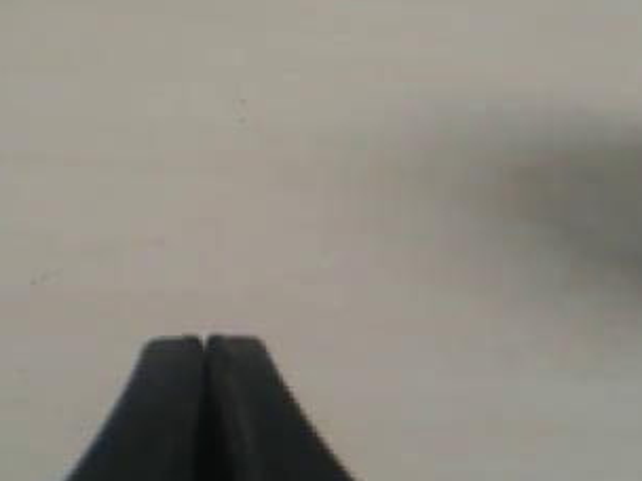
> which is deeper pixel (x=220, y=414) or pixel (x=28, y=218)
pixel (x=28, y=218)
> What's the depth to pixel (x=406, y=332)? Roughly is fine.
39 cm
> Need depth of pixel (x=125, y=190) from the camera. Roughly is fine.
42 cm
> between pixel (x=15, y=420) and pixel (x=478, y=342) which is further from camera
pixel (x=478, y=342)
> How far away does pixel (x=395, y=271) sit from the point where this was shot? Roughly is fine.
41 cm
